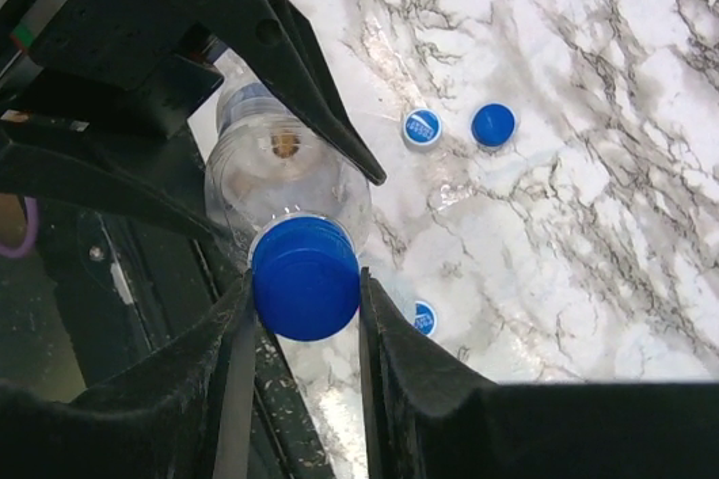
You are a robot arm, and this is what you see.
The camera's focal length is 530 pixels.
If the plain blue round cap located at (x=305, y=265) and the blue logo located at (x=423, y=125) swapped places, which way would the plain blue round cap located at (x=305, y=265) have to move across the image, left or right?
right

Taking x as the pixel column, increasing rightward, which object would argmin over x return: the blue logo located at (x=423, y=125) or the bottle located at (x=288, y=201)?
the bottle

Imagine walking toward the camera from a point far beyond both objects along its line of sight. Which would you reach second, the bottle located at (x=288, y=201) or the blue logo located at (x=423, y=125)?
the bottle

If the plain blue round cap located at (x=305, y=265) gets picked up only if it is not farther from the camera than the blue logo located at (x=423, y=125), does the plain blue round cap located at (x=305, y=265) get picked up?
yes

